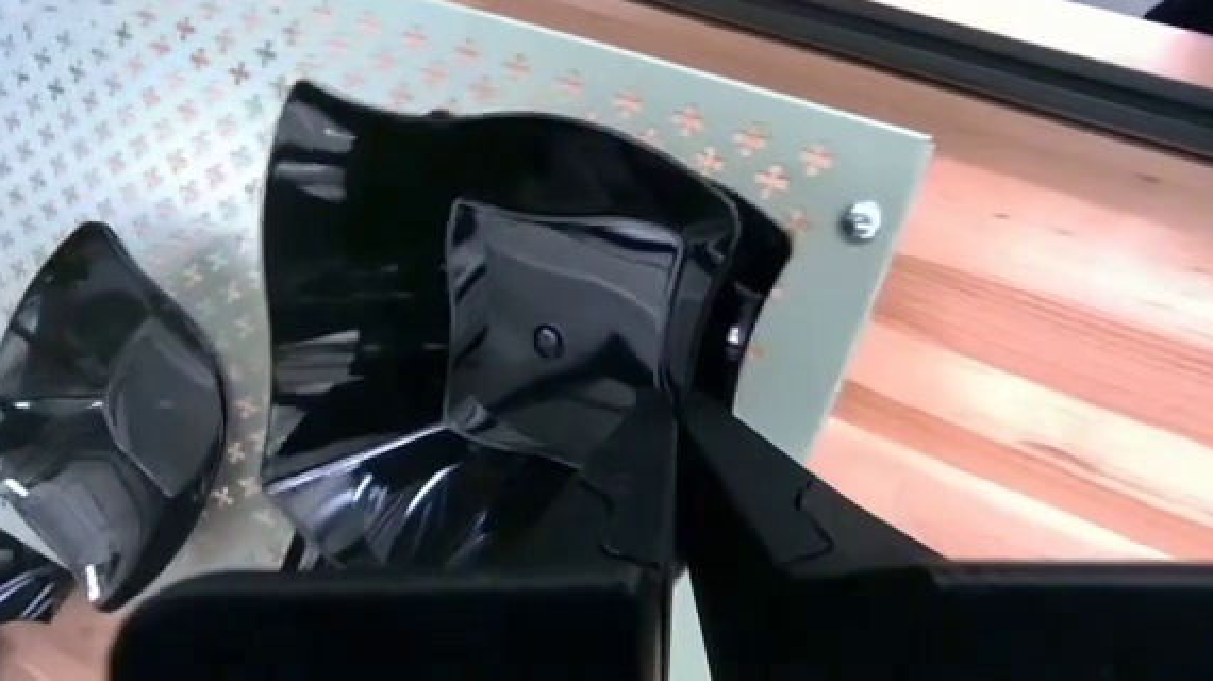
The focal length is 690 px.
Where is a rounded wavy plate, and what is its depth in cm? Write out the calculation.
Location: (105, 416)
Opposite edges: (11, 320), (194, 522)
Span in the image = √((194 − 11)² + (522 − 320)²) = 273 px
Physical span ≈ 7.9 cm
Distance from the camera = focal length × physical span ÷ span in the image = 690 × 7.9 ÷ 273 = 20.0 cm
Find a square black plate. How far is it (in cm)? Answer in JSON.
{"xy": [558, 330], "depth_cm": 12.9}
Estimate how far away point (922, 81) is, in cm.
27.3
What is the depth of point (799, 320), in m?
0.163
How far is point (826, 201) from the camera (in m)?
0.160
